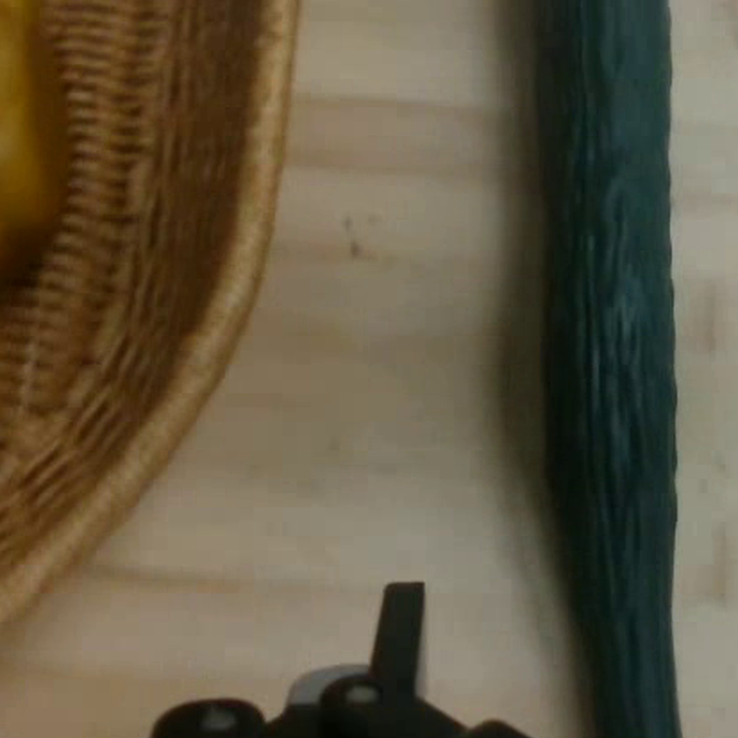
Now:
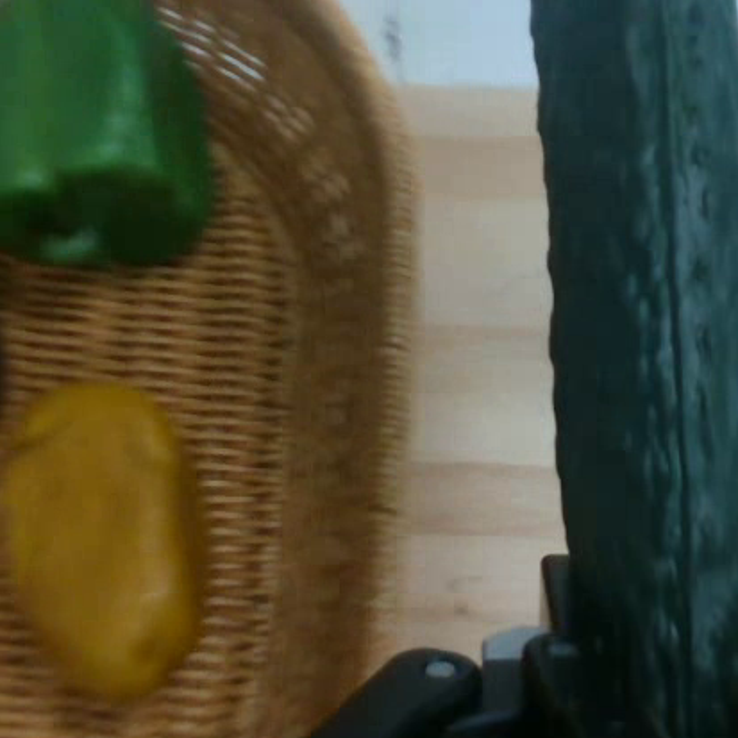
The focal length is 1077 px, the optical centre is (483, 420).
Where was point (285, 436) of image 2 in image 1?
[156, 48]
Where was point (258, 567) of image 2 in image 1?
[122, 187]
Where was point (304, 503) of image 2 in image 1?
[177, 118]
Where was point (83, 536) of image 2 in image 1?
out of view
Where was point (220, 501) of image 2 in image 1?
[79, 114]
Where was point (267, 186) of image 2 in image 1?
out of view
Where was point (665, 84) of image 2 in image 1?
out of view
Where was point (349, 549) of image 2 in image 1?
[224, 117]
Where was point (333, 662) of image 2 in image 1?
[205, 252]
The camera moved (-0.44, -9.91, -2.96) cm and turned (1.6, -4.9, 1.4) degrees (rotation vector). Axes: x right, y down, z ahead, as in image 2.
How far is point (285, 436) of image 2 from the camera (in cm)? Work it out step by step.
Match in image 1: (156, 48)
Lens distortion: small
With the camera's turn undone = (156, 48) rotated by (-1.6, 4.9, -1.4) degrees = (248, 96)
Shift in y = 96 - 436 = -340 px
Pixels from centre = 96 - 420 = -324 px
Depth = (focal length × move down - pixels from centre × move ahead) / shift = (1077 × (-9.91) - (-324) × (-2.96)) / (-340) = (-10673.07 - 959.04) / (-340) = -11632.11 / (-340) = 34.2 cm
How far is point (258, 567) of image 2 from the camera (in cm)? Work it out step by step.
Match in image 1: (122, 187)
Lens distortion: small
With the camera's turn undone = (122, 187) rotated by (-1.6, 4.9, -1.4) degrees = (218, 231)
Shift in y = 231 - 567 = -336 px
Pixels from centre = 231 - 420 = -189 px
Depth = (focal length × move down - pixels from centre × move ahead) / shift = (1077 × (-9.91) - (-189) × (-2.96)) / (-336) = (-10673.07 - 559.44) / (-336) = -11232.51 / (-336) = 33.4 cm
